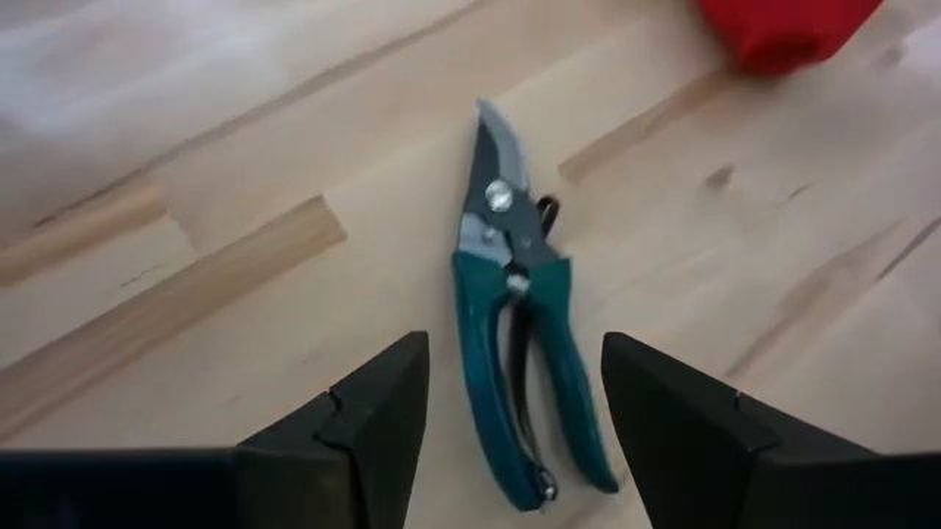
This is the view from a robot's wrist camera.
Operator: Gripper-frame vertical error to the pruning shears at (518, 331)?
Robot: 1.3 inches down
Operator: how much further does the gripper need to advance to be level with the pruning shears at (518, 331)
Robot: Around 2.9 inches
